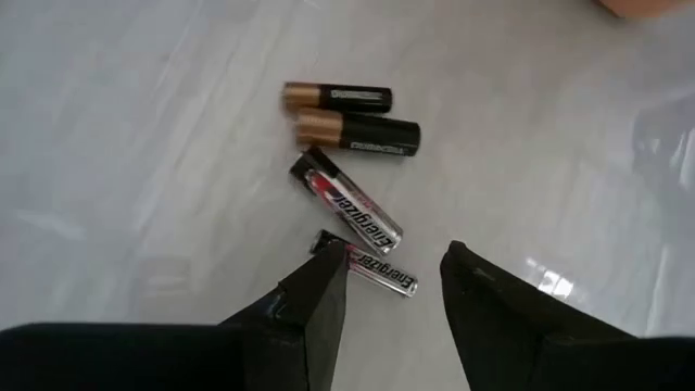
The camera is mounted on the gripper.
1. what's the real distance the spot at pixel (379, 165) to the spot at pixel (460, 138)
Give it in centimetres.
~4 centimetres
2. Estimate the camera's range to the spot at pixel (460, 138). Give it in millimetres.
~170 millimetres
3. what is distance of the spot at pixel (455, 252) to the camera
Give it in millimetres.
~94 millimetres
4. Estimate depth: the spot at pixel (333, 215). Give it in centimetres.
~15 centimetres
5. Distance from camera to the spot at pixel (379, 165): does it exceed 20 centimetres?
No
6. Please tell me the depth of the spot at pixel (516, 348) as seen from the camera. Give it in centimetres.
~6 centimetres
